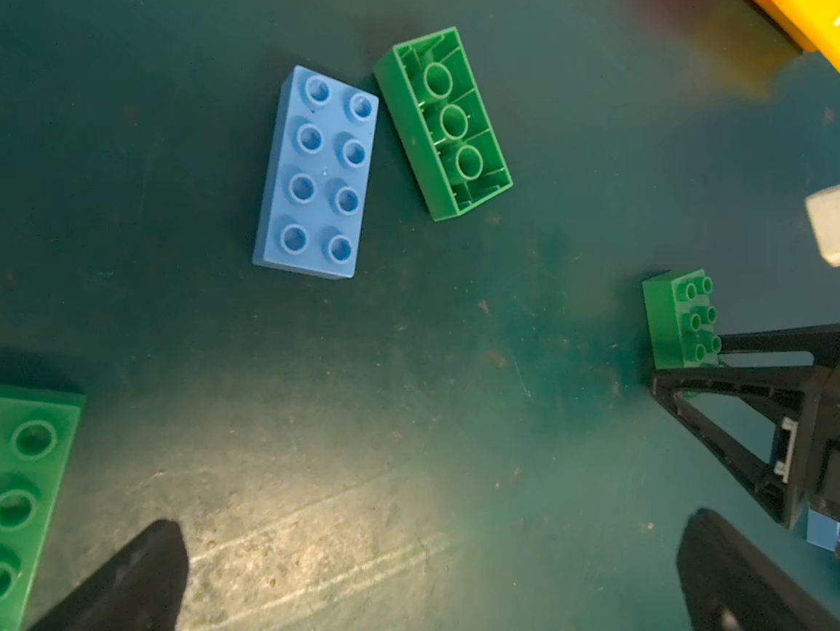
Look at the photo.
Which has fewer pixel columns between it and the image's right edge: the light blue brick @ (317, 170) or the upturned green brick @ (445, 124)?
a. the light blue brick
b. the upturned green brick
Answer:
b
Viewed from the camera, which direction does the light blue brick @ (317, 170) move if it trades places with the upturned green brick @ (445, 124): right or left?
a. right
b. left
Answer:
a
